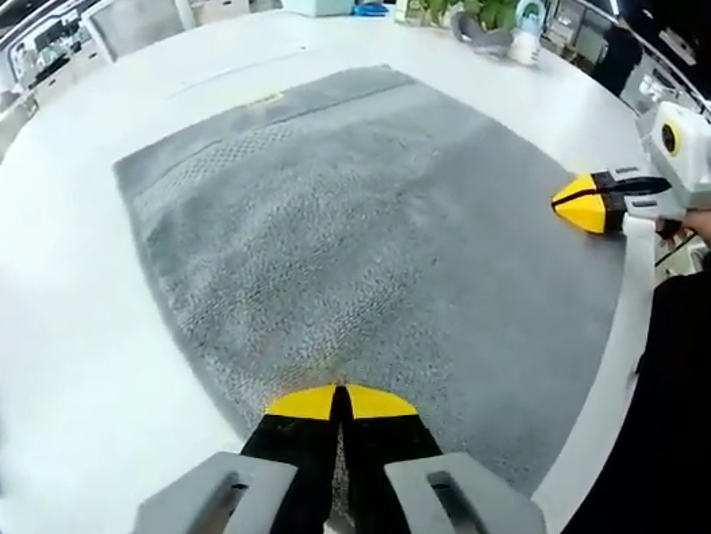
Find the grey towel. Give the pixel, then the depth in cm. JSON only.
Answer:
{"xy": [380, 241], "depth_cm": 16.0}

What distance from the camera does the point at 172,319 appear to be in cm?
12.4

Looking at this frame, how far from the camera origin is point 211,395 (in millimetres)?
110

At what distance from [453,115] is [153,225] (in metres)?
0.285

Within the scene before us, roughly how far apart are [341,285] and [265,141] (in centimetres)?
13.9

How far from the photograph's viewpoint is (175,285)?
0.133 metres

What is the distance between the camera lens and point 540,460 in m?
0.102

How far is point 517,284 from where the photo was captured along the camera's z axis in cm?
15.3

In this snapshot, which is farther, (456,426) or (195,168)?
(195,168)

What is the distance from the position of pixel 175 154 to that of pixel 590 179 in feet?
1.170

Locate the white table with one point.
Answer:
(69, 334)

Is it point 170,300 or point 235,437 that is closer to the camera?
point 235,437

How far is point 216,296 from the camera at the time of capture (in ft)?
0.434

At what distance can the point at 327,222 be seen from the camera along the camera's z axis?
0.163 metres

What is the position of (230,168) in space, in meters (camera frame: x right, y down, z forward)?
(-0.090, -0.070, 0.183)

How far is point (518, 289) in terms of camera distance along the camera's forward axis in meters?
0.151

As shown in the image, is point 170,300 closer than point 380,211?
Yes

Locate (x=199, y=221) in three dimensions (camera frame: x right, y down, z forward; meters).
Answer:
(-0.097, -0.028, 0.157)

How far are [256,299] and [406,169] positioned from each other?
135 millimetres
